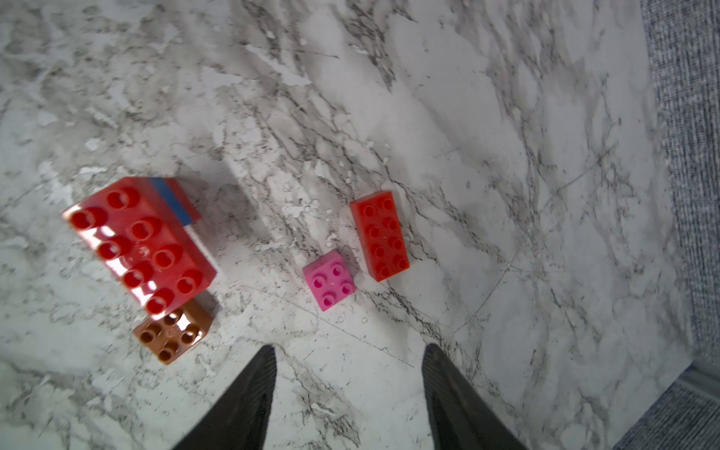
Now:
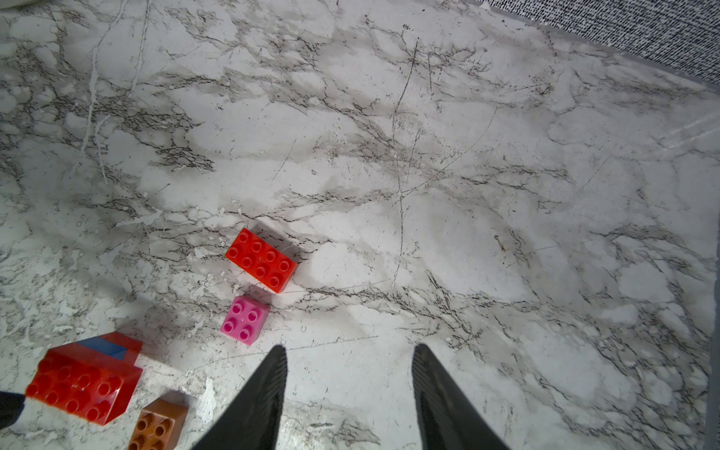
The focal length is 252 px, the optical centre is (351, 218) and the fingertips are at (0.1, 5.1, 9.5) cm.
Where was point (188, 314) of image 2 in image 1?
[270, 225]
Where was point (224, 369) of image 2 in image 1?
[272, 307]
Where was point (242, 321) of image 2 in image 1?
[330, 284]
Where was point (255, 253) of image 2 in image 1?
[386, 229]
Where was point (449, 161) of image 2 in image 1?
[554, 269]
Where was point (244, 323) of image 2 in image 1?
[331, 288]
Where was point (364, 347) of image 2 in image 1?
[397, 368]
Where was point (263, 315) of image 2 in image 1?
[351, 291]
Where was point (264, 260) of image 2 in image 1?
[390, 243]
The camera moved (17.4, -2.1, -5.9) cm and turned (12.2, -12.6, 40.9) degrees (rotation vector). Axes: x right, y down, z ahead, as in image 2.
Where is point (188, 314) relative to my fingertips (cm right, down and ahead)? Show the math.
Match in image 1: (270, 225)
Lens distortion: small
Corrected for the turn = (270, 225) rotated by (-12.2, 12.6, -40.9) degrees = (364, 308)
Disparity in x = 364 - 188 = 176 px
Pixels from centre = 364 - 351 = 13 px
Depth = (focal length * move right - pixels from centre * move ahead) / disparity = (252 * 17.4 - 13 * (-5.9)) / 176 = (4384.8 - (-76.7)) / 176 = 4461.5 / 176 = 25.3 cm
Right of the camera ≈ -16.3 cm
Down from the camera ≈ 9.0 cm
From the fingertips = (right, down, depth) - fingertips = (-16.3, 9.0, 25.3) - (0.1, 5.1, 9.5) = (-16.4, 3.9, 15.8) cm
Between the fingers? no
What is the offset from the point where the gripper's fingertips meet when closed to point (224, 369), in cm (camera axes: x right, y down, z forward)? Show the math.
Match in image 1: (272, 307)
Lens distortion: small
Corrected for the turn = (272, 307) rotated by (-12.2, 12.6, -40.9) degrees = (424, 382)
Disparity in x = 424 - 224 = 200 px
Pixels from centre = 424 - 351 = 73 px
Depth = (focal length * move right - pixels from centre * move ahead) / disparity = (252 * 17.4 - 73 * (-5.9)) / 200 = (4384.8 - (-430.7)) / 200 = 4815.5 / 200 = 24.1 cm
Right of the camera ≈ -12.1 cm
Down from the camera ≈ 13.5 cm
From the fingertips = (right, down, depth) - fingertips = (-12.1, 13.5, 24.1) - (0.1, 5.1, 9.5) = (-12.2, 8.4, 14.6) cm
Between the fingers? no
